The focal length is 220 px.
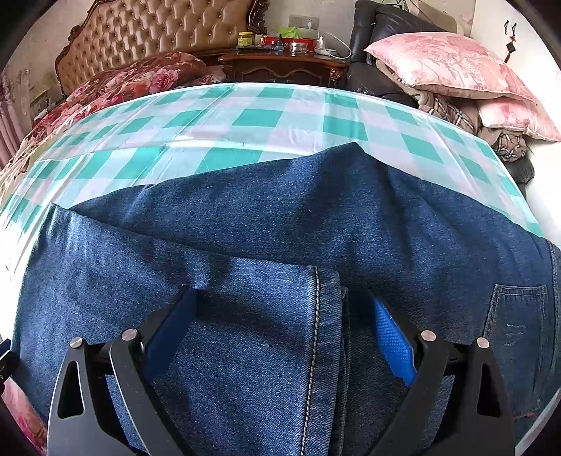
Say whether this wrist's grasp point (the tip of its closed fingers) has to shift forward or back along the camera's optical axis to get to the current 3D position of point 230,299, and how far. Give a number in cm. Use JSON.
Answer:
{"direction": "back", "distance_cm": 2.5}

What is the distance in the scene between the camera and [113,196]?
0.153 meters

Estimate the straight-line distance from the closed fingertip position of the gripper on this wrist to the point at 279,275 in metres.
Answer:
0.029

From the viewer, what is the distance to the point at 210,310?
102 millimetres

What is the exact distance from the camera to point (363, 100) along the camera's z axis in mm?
329

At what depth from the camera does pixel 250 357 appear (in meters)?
0.090

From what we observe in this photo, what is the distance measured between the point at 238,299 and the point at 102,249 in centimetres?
10.8

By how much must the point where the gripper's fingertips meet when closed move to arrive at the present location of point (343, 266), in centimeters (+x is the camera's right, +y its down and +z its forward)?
(3.4, -1.8, -0.7)

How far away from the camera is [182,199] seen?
14.6 centimetres

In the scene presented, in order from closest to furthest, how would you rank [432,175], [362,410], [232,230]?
[362,410] < [232,230] < [432,175]

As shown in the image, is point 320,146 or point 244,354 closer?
point 244,354

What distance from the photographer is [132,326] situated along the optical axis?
3.75 inches

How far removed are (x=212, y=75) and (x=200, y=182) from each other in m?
1.104

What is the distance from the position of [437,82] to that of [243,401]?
2.398ft

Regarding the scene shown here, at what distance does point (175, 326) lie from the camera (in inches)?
3.14

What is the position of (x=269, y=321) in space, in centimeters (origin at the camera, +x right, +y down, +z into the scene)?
(-0.6, 4.1, 9.7)

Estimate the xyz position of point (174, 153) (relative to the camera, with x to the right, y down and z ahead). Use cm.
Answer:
(-12.4, -9.2, 21.3)

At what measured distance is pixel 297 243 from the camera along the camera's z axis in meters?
0.133

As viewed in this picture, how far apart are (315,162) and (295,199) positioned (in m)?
0.039

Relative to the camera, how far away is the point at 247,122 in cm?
25.3

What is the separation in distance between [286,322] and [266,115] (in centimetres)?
26.7

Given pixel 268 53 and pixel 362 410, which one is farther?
pixel 268 53

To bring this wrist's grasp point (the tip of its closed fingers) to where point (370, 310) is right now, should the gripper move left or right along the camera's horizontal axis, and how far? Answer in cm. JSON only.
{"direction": "right", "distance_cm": 4.4}

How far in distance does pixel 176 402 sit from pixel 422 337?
0.387ft

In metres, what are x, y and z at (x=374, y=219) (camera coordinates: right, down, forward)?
(0.062, -0.010, 0.138)

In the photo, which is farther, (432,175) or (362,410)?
(432,175)

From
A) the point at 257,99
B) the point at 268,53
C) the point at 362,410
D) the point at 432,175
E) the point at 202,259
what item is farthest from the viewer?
the point at 268,53
